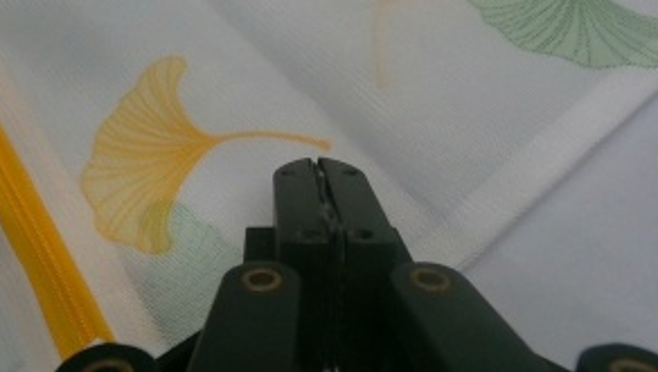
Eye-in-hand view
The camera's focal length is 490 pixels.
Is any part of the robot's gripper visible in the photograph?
Yes, part of the gripper is visible.
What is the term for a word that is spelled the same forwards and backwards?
Such a word is called a palindrome.
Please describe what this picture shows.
The picture shows a black two-jawed gripper above a whitish, mesh-like fabric item printed with yellow and green fan-shaped leaves, with a yellow zipper-like strip at the left and a plain pale surface at the lower right.
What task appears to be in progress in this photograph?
The gripper appears to be positioned over a zippered fabric item, possibly in order to handle it, although the exact task is not certain.
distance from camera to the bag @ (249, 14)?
0.136 m
